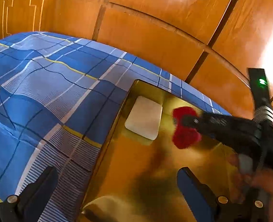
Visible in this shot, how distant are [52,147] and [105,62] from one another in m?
0.302

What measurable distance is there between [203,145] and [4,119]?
39.3 cm

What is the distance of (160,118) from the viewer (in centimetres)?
28.3

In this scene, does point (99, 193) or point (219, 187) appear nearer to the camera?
point (99, 193)

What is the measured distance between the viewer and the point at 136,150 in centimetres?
23.1

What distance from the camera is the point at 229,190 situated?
24.1cm

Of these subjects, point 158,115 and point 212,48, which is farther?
point 212,48

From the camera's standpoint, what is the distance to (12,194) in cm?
10.5

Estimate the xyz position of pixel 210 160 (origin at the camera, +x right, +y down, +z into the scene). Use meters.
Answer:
(0.167, 0.103, 0.285)

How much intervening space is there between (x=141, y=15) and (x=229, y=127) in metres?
0.453

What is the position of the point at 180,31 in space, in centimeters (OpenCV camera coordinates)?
(15.5, -26.9, 43.2)

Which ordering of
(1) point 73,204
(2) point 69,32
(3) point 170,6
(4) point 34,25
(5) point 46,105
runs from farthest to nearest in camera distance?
(4) point 34,25 > (2) point 69,32 > (3) point 170,6 > (5) point 46,105 > (1) point 73,204

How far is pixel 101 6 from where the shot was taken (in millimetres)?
424

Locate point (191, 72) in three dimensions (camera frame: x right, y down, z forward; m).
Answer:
(0.204, -0.142, 0.511)

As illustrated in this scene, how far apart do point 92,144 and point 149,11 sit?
0.447m

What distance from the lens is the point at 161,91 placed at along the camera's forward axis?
304 millimetres

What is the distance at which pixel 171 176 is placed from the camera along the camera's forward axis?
8.67 inches

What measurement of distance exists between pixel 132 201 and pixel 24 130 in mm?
176

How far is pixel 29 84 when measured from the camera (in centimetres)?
22.6

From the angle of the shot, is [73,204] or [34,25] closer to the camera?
[73,204]

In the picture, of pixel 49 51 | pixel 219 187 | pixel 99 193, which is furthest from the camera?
pixel 49 51

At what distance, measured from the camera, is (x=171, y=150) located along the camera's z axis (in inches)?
10.25

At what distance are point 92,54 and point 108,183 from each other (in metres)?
0.366
